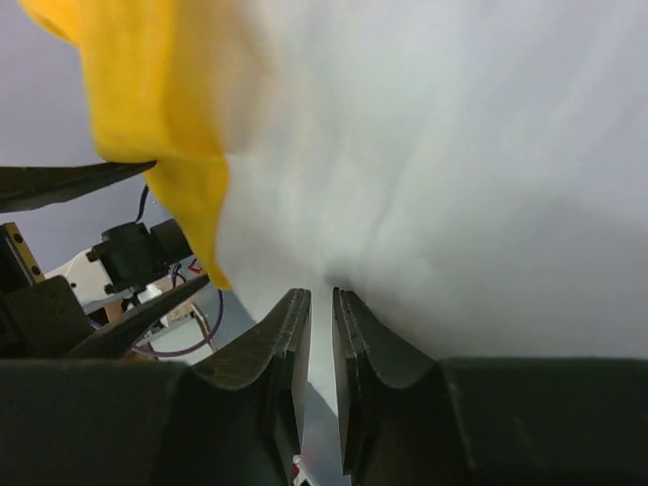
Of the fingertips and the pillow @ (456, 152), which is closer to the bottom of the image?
the fingertips

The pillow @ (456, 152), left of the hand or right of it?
right

